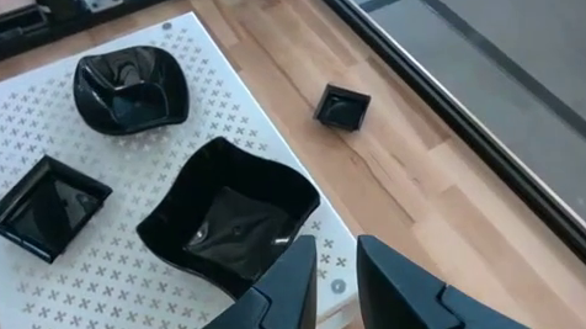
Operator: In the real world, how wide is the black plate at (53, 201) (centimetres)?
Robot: I'd estimate 6cm.
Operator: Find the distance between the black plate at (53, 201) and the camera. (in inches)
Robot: 11in, roughly.
